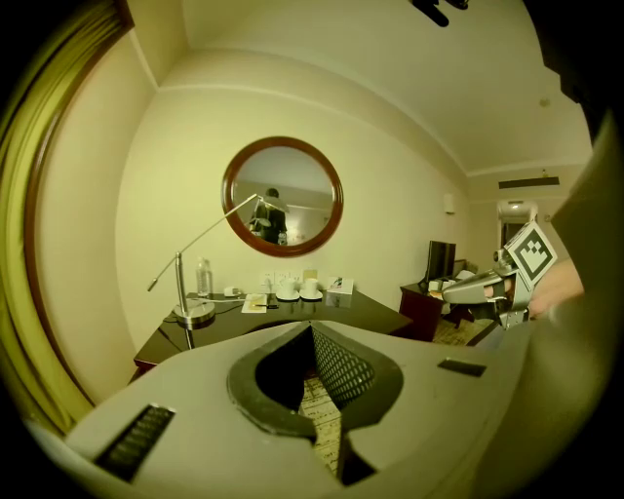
Q: Of point x=427, y=233 and point x=210, y=249, which sits deeper in the scene? Reply in plain English.
A: Point x=427, y=233, it's more distant.
Q: Of point x=343, y=328 and point x=416, y=212, which sits deeper in the scene? Reply in plain English.
A: Point x=416, y=212, it's more distant.
Q: Of point x=401, y=176 and point x=306, y=233, which sits deeper in the scene? Reply in plain English.
A: Point x=401, y=176, it's more distant.
Q: What distance separates point x=241, y=134 from the camera? In meters, please. Reply in plain English.
A: I'd estimate 0.767 m.
Q: How much distance lies between point x=401, y=176 and point x=343, y=328, point to point? In meters, please. Reply in plain English.
A: approx 1.651 m
